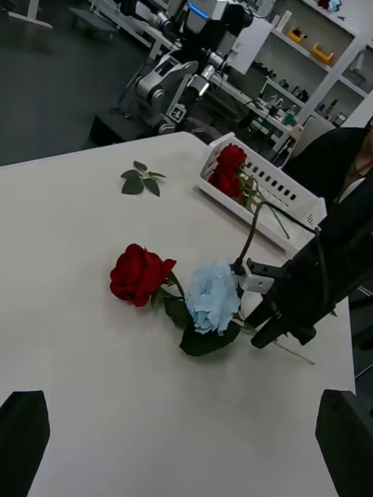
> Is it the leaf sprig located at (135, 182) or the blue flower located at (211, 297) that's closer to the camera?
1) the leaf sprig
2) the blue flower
2)
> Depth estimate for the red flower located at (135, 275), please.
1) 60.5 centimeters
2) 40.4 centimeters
2)
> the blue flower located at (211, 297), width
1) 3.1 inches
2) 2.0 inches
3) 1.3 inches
1)
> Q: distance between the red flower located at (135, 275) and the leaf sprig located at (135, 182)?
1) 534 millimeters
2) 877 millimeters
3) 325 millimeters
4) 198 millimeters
3)
